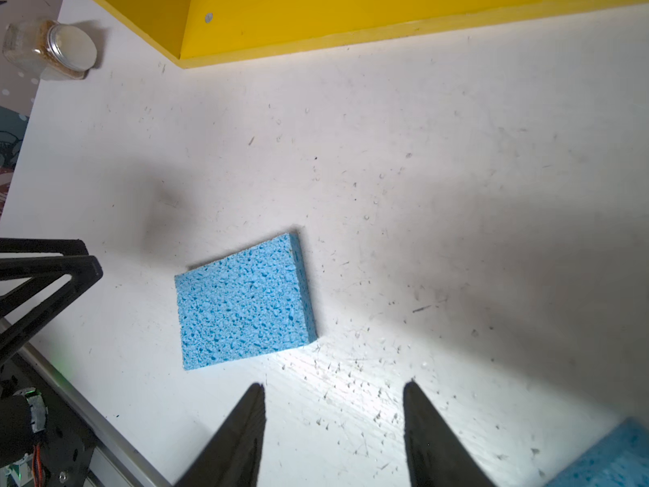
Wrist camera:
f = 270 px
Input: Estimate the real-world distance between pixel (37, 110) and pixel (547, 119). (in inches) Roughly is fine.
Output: 25 in
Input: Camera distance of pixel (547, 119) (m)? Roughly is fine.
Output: 0.15 m
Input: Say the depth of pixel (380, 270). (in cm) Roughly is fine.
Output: 19 cm
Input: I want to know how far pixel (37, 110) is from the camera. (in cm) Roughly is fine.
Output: 42 cm
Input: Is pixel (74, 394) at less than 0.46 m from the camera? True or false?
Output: true
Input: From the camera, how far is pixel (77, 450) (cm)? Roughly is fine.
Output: 28 cm
